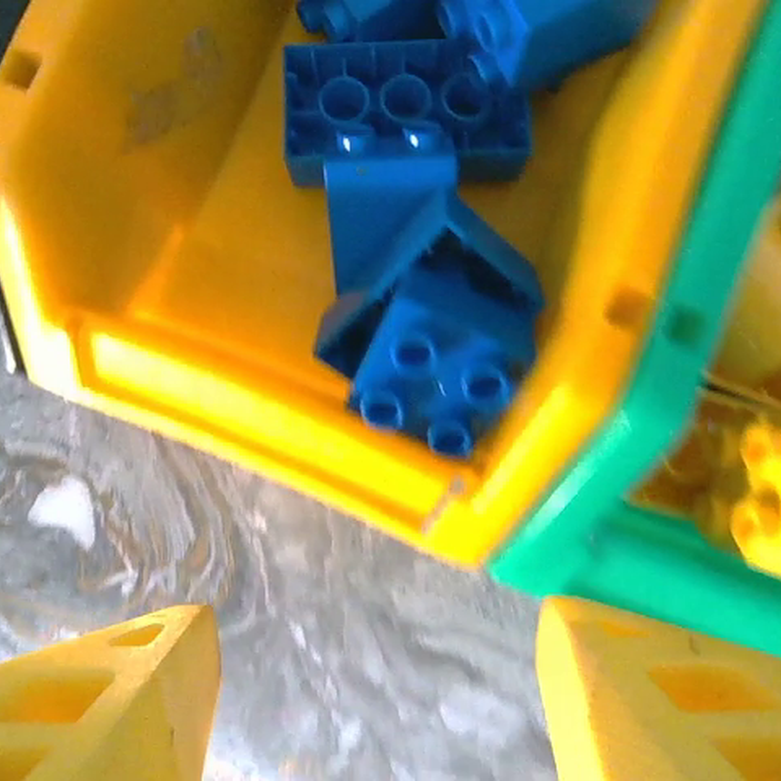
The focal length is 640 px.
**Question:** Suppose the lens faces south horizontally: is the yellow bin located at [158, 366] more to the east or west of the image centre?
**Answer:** east

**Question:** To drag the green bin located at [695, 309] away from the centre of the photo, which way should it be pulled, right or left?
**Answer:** right

